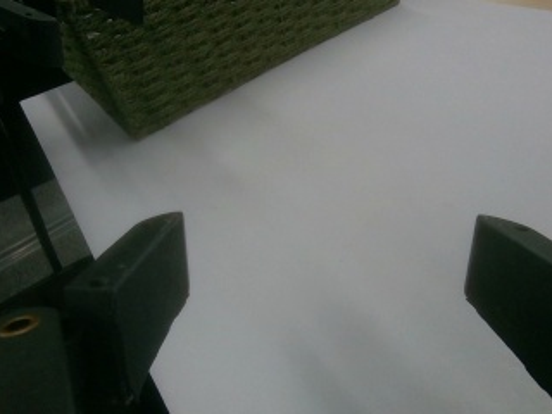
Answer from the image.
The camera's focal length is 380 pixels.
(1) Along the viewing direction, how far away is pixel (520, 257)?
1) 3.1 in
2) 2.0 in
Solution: 1
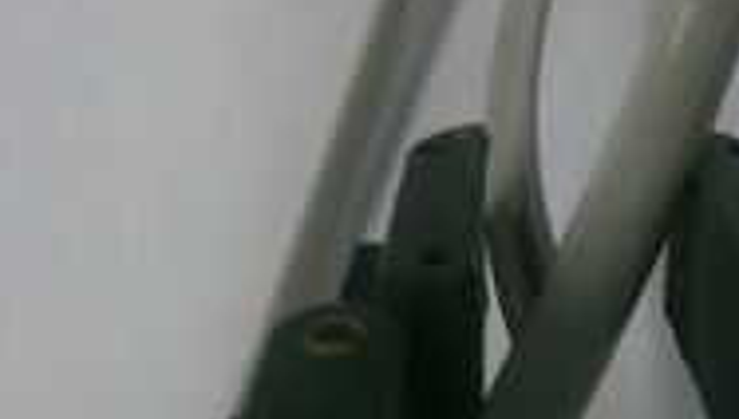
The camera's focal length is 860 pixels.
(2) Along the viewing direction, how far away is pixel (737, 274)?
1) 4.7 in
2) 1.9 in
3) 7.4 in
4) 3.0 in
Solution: 4
